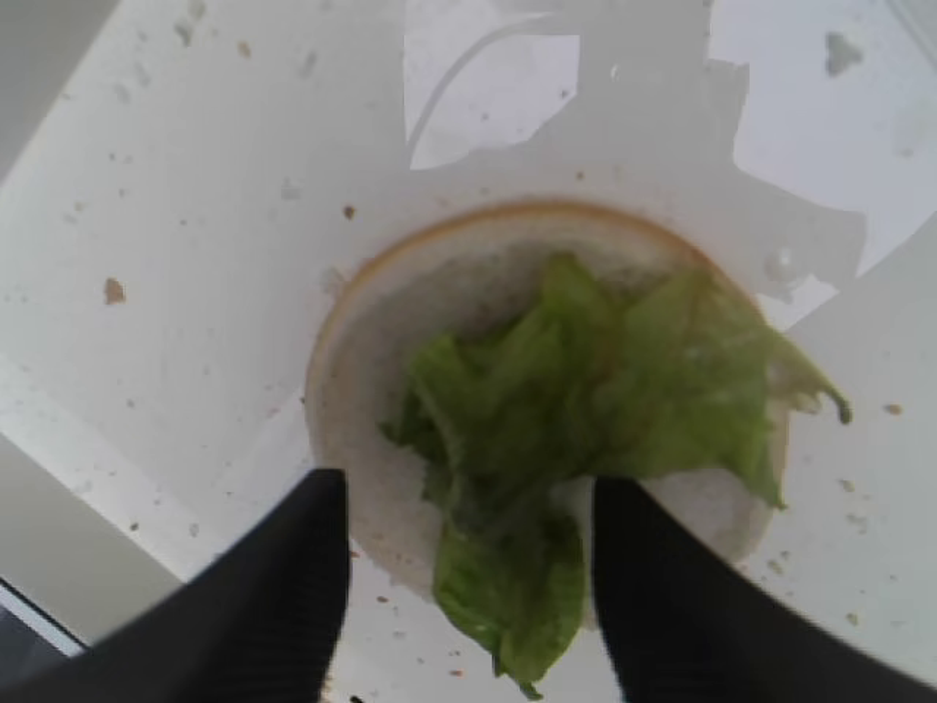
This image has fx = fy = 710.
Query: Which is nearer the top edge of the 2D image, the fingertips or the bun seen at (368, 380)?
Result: the bun seen at (368, 380)
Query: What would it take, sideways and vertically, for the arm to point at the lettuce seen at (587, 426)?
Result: 0.018 m to the right, then 0.019 m up
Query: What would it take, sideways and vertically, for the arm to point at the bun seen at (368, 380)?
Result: 0.020 m to the left, then 0.013 m up
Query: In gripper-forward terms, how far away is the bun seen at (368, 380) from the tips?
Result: roughly 0.030 m
